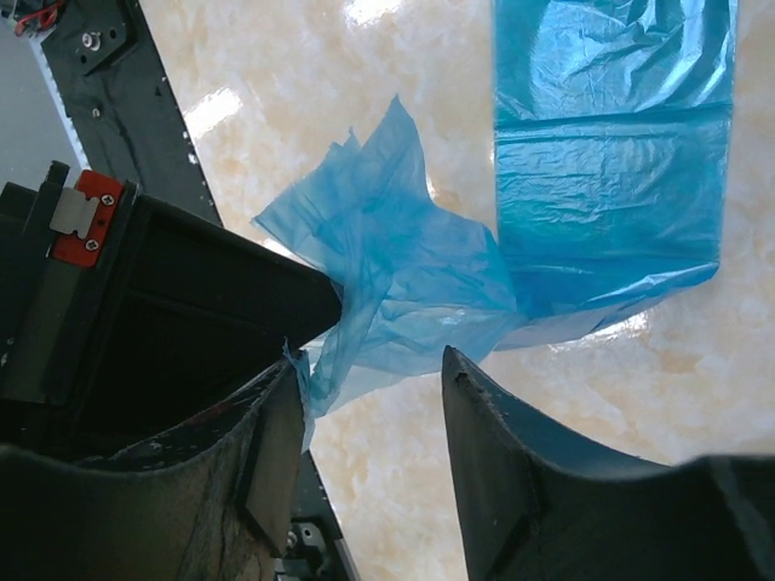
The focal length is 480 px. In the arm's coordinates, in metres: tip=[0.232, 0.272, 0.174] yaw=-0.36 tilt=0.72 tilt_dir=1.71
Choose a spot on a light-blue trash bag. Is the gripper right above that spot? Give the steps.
Light-blue trash bag: pixel (385, 271)
Where the gripper would land: (404, 333)
Error right in the picture ≈ -0.008 m
Error up in the picture ≈ 0.022 m
Picture right, in the arm's axes = (cos(yaw), sin(yaw)) = (cos(-0.36), sin(-0.36)) = (0.936, -0.352)
Picture up, in the arm's axes = (-sin(yaw), cos(yaw)) = (0.352, 0.936)
Move = error right * picture right + error up * picture up = -0.008 * (0.936, -0.352) + 0.022 * (0.352, 0.936) = (0.000, 0.023) m
Target = tip + move = (0.232, 0.272) + (0.000, 0.023) = (0.232, 0.295) m
Distance to move = sqrt(0.000^2 + 0.023^2) = 0.023 m
Lined up (within 0.02 m)? 0.023 >= 0.02, so no
